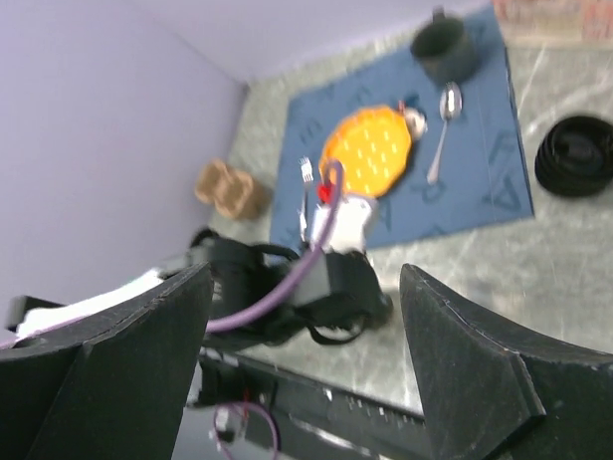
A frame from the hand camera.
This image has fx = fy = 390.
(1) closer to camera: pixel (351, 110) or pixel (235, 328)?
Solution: Looks like pixel (235, 328).
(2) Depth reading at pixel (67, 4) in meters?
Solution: 0.81 meters from the camera.
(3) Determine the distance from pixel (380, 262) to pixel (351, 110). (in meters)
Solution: Straight line: 0.34 meters.
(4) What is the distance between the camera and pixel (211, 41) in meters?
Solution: About 0.99 meters from the camera.
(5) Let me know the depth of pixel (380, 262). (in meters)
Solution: Depth: 0.66 meters.
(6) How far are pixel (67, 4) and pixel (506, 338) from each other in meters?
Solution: Approximately 1.03 meters.
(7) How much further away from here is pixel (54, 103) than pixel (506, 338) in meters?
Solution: Around 0.71 meters deeper.
